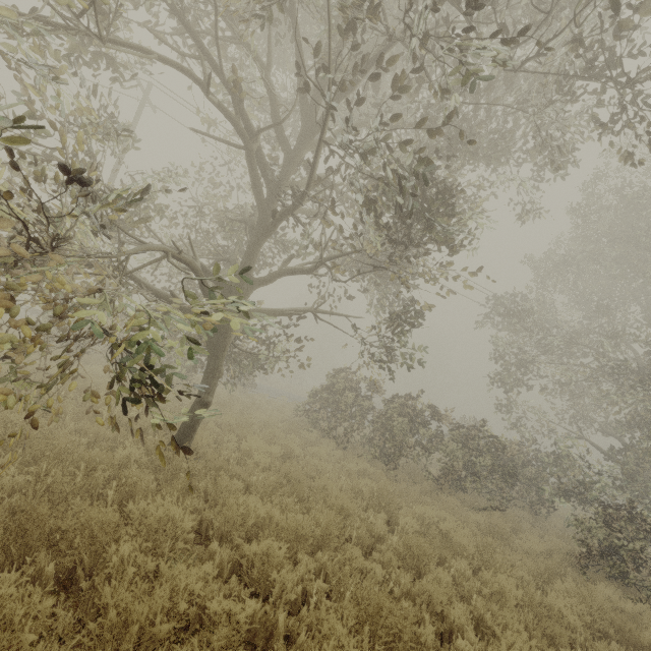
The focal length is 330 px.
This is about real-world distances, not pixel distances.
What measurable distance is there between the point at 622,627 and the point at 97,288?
958cm

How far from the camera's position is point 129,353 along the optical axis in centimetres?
277

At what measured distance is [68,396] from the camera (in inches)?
277

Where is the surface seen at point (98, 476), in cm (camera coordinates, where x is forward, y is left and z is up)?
(467, 326, -217)

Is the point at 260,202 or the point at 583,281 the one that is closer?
the point at 260,202

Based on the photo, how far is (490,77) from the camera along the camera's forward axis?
10.5ft

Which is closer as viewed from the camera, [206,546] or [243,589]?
[243,589]

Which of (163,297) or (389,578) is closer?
(389,578)

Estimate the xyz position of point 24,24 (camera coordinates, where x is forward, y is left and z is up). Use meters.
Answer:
(3.54, 3.27, 3.27)

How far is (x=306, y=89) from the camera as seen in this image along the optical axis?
5.08 metres

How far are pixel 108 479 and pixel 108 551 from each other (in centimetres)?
231

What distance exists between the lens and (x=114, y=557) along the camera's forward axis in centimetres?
316

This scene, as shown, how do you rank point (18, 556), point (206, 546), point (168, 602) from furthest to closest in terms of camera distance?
1. point (206, 546)
2. point (18, 556)
3. point (168, 602)

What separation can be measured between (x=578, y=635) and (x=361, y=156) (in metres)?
8.33

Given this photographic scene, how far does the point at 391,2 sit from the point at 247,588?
40.5 ft

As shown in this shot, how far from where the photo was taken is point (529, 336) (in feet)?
47.1

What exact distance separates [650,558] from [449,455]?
5.23m

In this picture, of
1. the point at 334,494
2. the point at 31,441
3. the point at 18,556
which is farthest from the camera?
the point at 334,494

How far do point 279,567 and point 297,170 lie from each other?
8519 mm

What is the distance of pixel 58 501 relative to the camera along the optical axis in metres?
4.18

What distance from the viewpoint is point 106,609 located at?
3.01 metres

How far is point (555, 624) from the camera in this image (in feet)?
16.1

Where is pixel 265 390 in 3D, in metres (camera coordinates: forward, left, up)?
(24.86, 4.54, -4.93)
